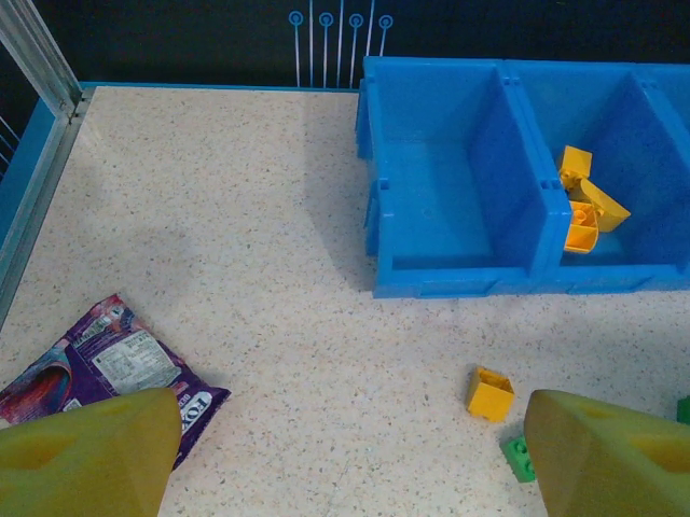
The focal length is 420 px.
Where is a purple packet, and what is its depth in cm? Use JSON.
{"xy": [109, 355], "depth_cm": 34.9}
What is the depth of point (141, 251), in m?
0.435
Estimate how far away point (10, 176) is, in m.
0.481
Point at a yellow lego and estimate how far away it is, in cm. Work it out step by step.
Position in the image: (490, 393)
Edges: (481, 416), (497, 374)
Size in the image = sqrt((497 - 481)^2 + (416 - 374)^2) = 45 px
Physical size: about 4.1 cm
Depth = focal length * physical size / size in the image = 420 * 4.1 / 45 = 38.3 cm
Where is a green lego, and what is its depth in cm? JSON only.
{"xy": [515, 452], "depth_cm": 34.4}
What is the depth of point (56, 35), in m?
0.523
